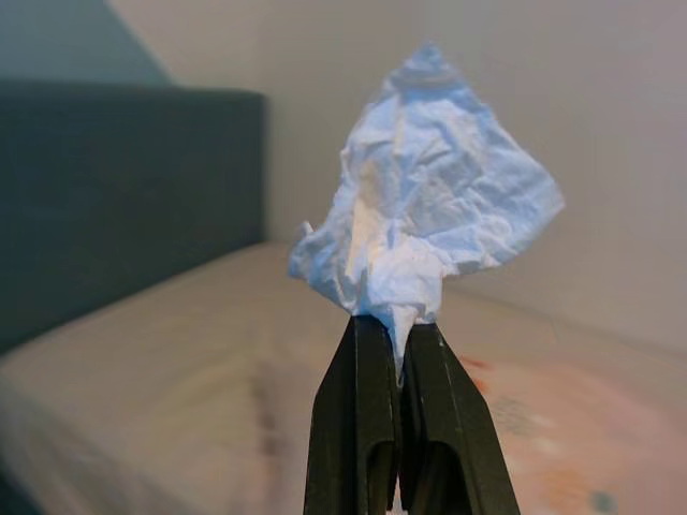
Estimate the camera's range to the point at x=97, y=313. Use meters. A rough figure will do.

0.83 m, roughly.

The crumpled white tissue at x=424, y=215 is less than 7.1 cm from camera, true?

no

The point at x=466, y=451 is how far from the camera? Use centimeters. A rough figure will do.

I'd estimate 7 cm.

